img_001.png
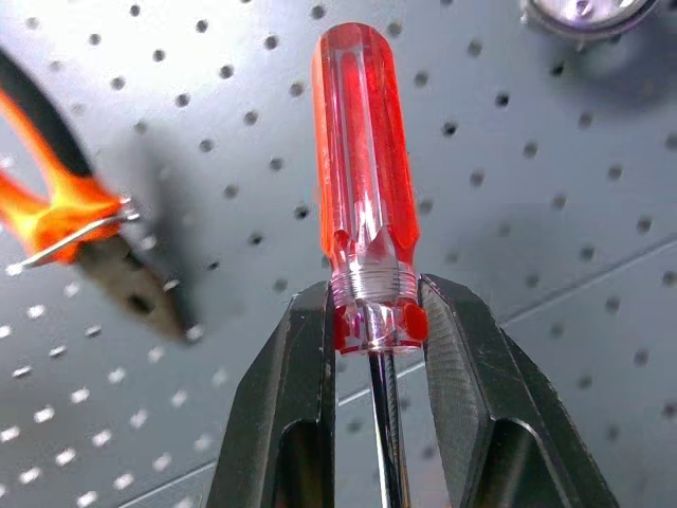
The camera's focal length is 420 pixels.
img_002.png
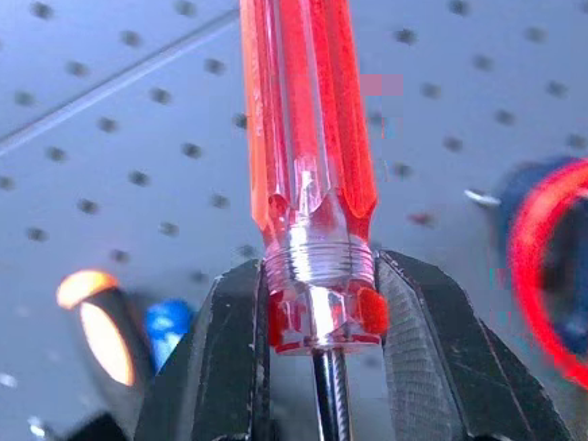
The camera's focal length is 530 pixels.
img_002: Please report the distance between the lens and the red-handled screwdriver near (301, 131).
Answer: 10.4 cm.
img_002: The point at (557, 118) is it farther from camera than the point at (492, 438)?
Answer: Yes.
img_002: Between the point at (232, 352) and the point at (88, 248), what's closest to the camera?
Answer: The point at (232, 352).
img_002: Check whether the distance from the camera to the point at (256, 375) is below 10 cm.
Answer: Yes.
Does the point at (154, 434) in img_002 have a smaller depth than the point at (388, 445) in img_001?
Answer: Yes.
